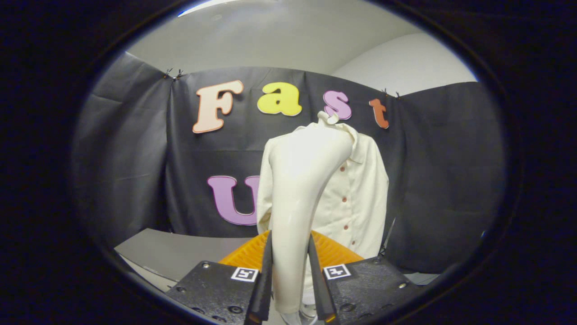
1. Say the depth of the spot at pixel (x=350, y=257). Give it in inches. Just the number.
3.1
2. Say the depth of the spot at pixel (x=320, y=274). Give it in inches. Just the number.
2.4
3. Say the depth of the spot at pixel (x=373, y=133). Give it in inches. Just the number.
33.9
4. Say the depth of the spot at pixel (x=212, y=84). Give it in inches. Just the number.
22.6
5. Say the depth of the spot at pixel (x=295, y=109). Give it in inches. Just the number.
28.1
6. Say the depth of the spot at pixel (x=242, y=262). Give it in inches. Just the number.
2.9
